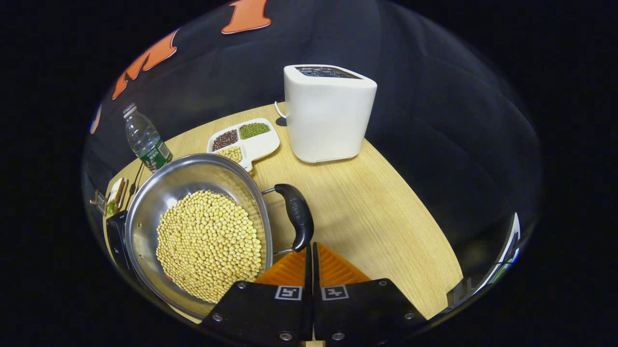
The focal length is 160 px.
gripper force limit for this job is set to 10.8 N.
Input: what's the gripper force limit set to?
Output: the gripper force limit is 10.8 N.
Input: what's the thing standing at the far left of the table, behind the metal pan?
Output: it's a clear plastic bottle with a green label.
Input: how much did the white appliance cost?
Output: i can't tell its price from a photo.
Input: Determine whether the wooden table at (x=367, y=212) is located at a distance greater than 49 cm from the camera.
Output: No.
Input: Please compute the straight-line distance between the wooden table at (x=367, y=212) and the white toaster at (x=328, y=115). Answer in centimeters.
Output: 15.6 cm.
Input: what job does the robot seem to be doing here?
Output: handling or scooping dried beans
